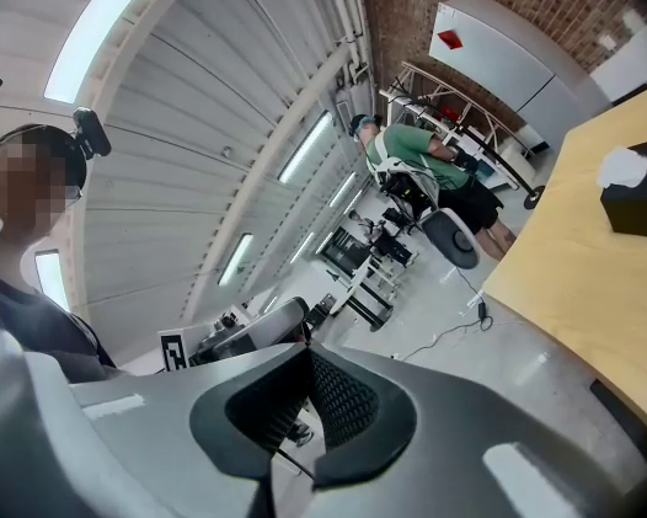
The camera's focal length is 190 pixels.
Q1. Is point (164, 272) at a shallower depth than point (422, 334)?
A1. no

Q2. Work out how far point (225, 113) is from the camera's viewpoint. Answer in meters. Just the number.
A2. 1.46

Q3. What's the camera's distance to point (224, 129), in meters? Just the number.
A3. 1.58

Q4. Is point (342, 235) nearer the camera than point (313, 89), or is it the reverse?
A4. point (313, 89)

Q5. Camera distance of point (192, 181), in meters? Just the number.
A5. 1.71

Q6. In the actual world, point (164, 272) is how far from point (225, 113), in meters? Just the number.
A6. 2.29

